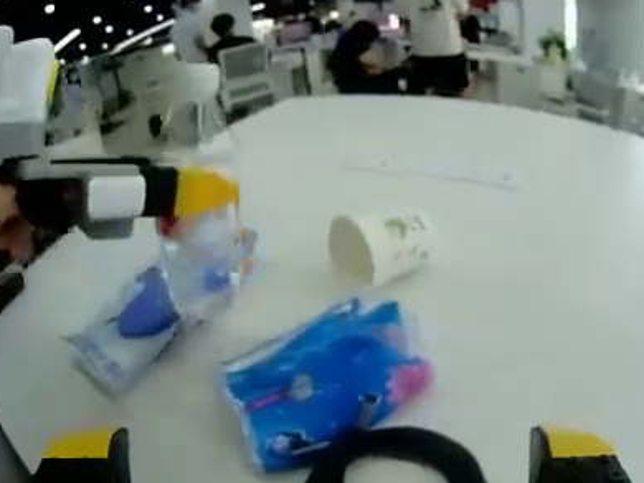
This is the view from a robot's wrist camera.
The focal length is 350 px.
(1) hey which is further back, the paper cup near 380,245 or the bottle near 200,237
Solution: paper cup
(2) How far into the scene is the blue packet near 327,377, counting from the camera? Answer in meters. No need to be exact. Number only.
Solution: 0.22
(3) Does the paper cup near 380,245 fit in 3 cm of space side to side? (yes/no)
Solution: no
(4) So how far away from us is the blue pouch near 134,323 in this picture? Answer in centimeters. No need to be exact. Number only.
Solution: 30
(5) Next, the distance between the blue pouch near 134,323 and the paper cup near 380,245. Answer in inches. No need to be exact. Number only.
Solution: 9
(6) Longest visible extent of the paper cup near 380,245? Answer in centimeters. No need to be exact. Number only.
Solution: 9
